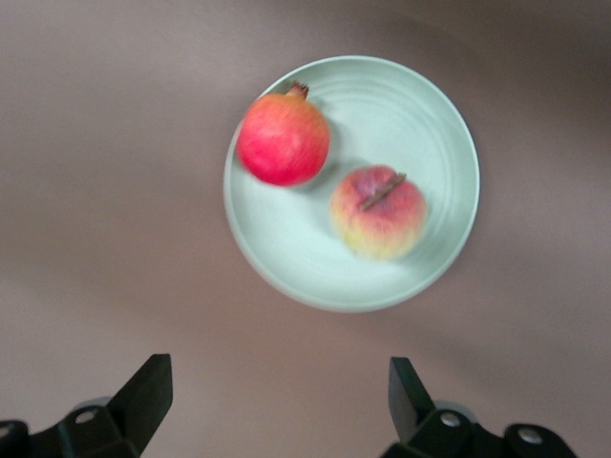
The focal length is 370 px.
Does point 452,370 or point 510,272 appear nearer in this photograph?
point 510,272

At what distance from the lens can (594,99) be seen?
0.306 metres

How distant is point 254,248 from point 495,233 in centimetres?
22.8

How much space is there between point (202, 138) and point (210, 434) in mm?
348

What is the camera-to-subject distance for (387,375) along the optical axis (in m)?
0.388

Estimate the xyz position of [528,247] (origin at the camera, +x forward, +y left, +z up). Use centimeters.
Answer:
(33.8, -20.3, -1.6)

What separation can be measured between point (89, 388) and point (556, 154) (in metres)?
0.581

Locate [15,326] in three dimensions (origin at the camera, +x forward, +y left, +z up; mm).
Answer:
(466, 372, -123)

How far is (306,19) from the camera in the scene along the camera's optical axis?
1.089 ft

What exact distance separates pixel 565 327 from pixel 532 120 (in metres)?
0.196

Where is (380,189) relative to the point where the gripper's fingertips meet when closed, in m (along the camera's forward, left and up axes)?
(0.135, -0.069, 0.093)

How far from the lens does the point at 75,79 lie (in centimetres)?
38.4

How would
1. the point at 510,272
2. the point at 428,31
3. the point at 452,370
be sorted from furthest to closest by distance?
the point at 452,370 > the point at 510,272 > the point at 428,31

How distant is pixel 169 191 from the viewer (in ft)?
1.281

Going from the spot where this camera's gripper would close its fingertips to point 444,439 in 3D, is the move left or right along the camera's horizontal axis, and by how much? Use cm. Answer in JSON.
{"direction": "right", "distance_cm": 4.7}

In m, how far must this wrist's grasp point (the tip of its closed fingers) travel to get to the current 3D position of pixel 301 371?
0.259

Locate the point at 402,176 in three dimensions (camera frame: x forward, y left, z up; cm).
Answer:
(30.5, -7.8, 4.5)

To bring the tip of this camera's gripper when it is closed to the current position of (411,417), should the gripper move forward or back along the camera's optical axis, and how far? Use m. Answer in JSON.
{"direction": "back", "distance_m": 0.049}

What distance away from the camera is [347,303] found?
0.358m

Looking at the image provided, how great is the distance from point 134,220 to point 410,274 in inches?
11.72

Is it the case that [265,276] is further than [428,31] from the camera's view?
Yes

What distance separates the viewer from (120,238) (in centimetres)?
41.2

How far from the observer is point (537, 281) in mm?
342

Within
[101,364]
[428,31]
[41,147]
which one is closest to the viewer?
[428,31]

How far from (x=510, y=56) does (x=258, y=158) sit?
0.230 m

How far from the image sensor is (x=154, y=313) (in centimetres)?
42.4

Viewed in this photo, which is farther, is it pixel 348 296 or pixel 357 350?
pixel 357 350
